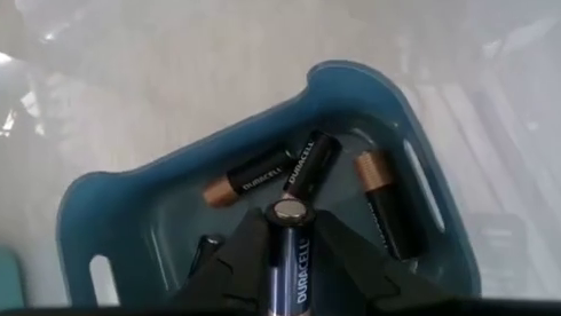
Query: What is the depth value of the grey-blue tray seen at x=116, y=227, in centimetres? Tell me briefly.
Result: The grey-blue tray seen at x=116, y=227 appears at a camera distance of 18.3 centimetres.
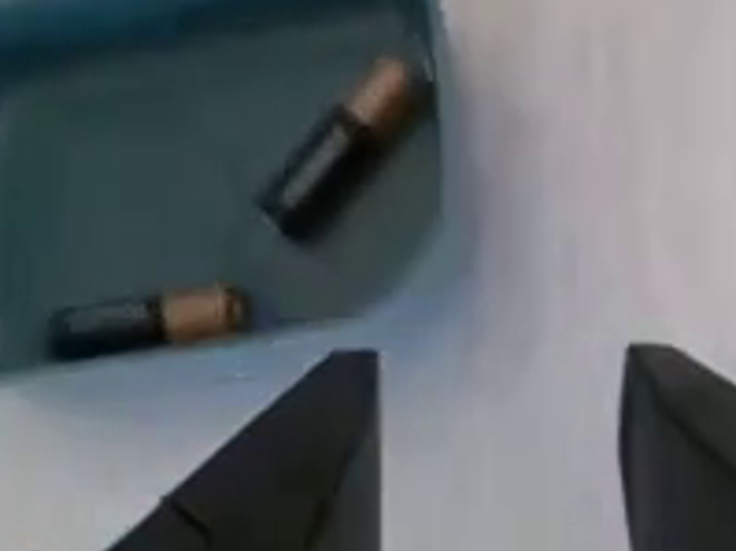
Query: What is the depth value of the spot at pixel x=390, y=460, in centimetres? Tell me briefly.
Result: The spot at pixel x=390, y=460 appears at a camera distance of 28.3 centimetres.
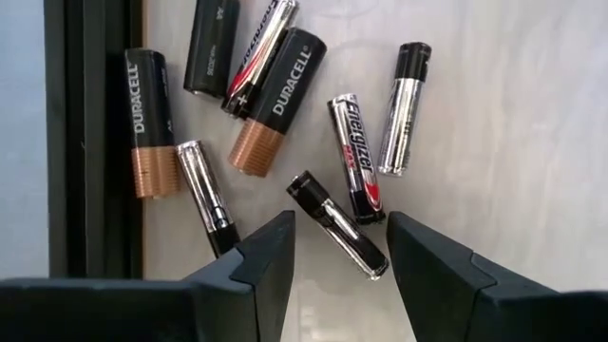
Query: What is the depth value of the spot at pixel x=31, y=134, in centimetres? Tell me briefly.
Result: The spot at pixel x=31, y=134 appears at a camera distance of 11.3 centimetres.
